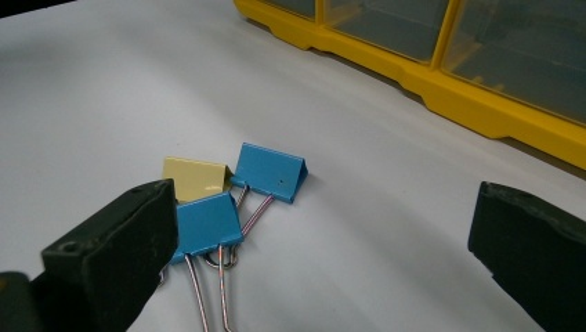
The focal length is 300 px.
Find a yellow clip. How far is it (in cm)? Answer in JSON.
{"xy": [201, 177], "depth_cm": 18.0}
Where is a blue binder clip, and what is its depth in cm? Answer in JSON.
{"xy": [208, 223], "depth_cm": 15.6}
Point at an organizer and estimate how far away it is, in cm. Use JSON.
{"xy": [487, 56], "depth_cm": 19.0}
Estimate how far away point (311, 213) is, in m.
0.17
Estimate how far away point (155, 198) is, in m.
0.07
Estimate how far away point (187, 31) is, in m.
0.37
